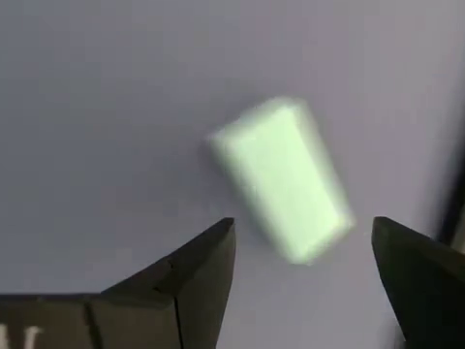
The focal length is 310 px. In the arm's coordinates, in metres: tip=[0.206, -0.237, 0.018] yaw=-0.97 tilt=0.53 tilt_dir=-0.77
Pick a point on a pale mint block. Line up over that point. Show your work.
Pale mint block: at (281, 179)
Where the gripper would land: (296, 225)
Gap right in the picture ≈ -0.007 m
Gap up in the picture ≈ 0.018 m
Picture right, in the arm's axes = (cos(yaw), sin(yaw)) = (cos(-0.97), sin(-0.97)) = (0.565, -0.825)
Picture up, in the arm's axes = (-sin(yaw), cos(yaw)) = (0.825, 0.565)
Move = gap right · picture right + gap up · picture up = -0.007 · (0.565, -0.825) + 0.018 · (0.825, 0.565) = (0.011, 0.016) m
New position = tip + move = (0.206, -0.237) + (0.011, 0.016) = (0.217, -0.221) m
Distance to move = √(0.011² + 0.016²) = 0.019 m
Already lined up (within 0.02 m)? 0.019 < 0.02, so yes
